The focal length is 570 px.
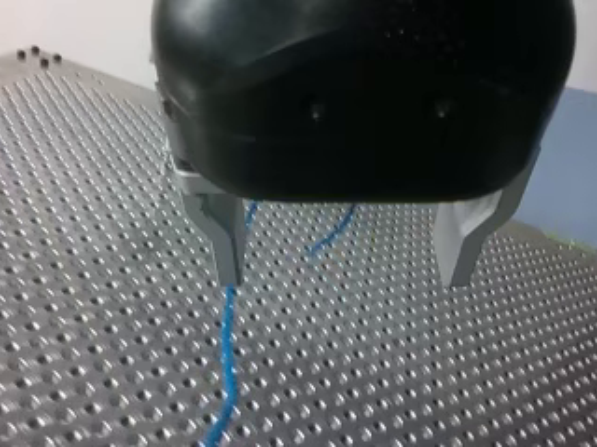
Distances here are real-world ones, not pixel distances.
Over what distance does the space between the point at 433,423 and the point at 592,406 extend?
15.5 centimetres

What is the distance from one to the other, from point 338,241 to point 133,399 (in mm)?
277

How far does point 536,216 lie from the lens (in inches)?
37.12

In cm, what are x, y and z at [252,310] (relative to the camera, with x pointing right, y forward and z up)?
(-3.4, 41.7, -6.4)

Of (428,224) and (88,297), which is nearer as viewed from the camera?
(88,297)

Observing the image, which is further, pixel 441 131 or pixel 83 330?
pixel 83 330

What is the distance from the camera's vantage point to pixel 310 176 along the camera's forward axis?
0.089 metres

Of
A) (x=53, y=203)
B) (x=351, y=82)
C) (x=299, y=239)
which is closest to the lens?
(x=351, y=82)

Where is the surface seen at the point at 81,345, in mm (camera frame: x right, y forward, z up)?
(-130, 340, -73)

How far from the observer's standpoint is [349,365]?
15.60 inches

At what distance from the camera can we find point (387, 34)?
73 millimetres

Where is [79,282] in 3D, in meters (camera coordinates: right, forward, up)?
(-0.150, 0.387, -0.040)

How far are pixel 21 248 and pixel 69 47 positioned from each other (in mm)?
559

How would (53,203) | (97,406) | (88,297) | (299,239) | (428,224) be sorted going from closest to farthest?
1. (97,406)
2. (88,297)
3. (53,203)
4. (299,239)
5. (428,224)

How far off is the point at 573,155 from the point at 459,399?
0.756 metres

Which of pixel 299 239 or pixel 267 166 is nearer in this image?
pixel 267 166

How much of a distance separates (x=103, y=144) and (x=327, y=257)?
0.254m

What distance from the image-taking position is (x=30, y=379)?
1.013 feet

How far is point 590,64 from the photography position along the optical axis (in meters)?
1.099

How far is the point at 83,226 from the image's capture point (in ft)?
1.454

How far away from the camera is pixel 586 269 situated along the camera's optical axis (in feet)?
2.200

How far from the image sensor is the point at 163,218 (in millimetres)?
486

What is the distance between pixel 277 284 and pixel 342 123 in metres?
0.380
